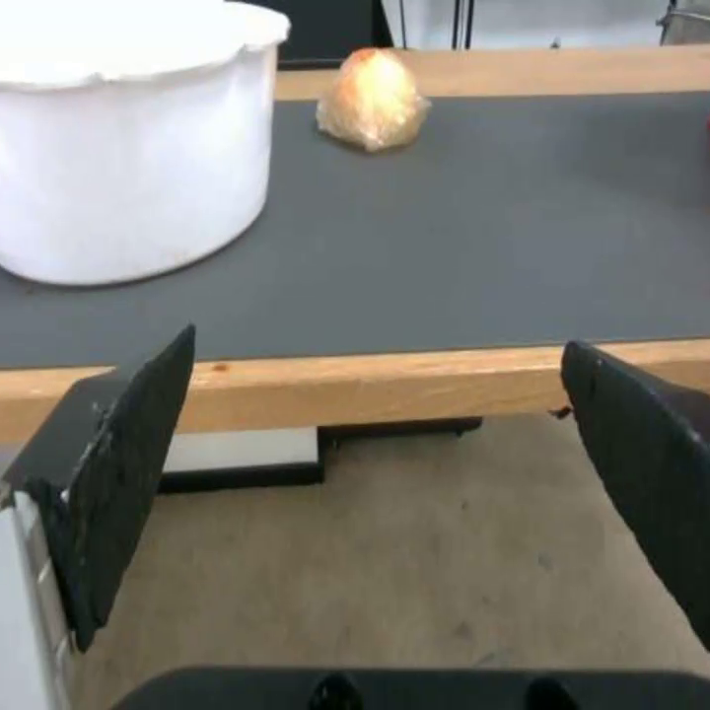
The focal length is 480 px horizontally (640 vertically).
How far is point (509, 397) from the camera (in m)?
0.256
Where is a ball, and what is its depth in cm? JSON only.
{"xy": [373, 99], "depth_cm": 41.8}
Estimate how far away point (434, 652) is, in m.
0.920
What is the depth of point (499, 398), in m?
0.256
